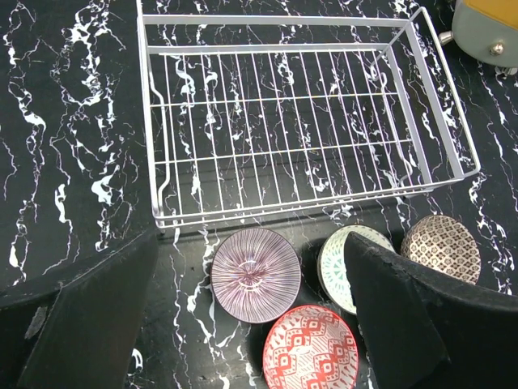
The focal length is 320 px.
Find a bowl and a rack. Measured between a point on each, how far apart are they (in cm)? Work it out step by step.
Bowl: at (310, 352), depth ~ 41.5 cm
Rack: at (261, 130), depth ~ 50.1 cm
Gap in the image plane ~ 31.7 cm
Depth gap = 50.1 - 41.5 = 8.6 cm
Total distance = sqrt(gap in the image plane**2 + depth gap**2) = sqrt(31.7**2 + 8.6**2) = 32.8 cm
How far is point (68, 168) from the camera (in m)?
0.427
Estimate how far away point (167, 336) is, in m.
0.396
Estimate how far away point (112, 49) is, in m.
0.488
